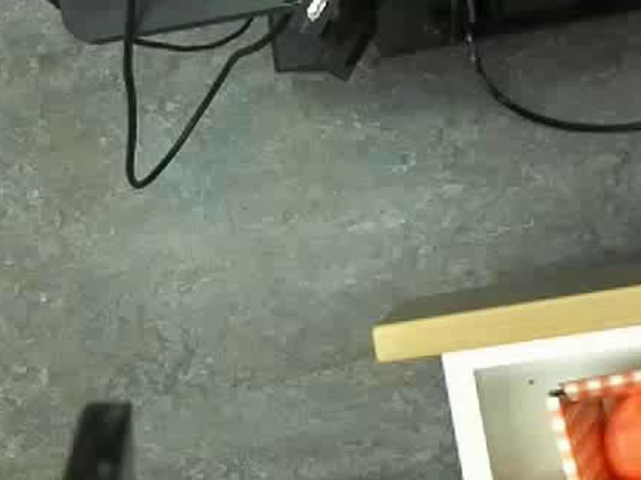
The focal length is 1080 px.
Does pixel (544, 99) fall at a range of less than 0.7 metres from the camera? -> No
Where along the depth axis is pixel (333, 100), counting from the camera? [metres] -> 1.446 metres
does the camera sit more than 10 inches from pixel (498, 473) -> Yes
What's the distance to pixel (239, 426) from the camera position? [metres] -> 1.485 metres
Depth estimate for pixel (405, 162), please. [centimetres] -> 143.4 centimetres
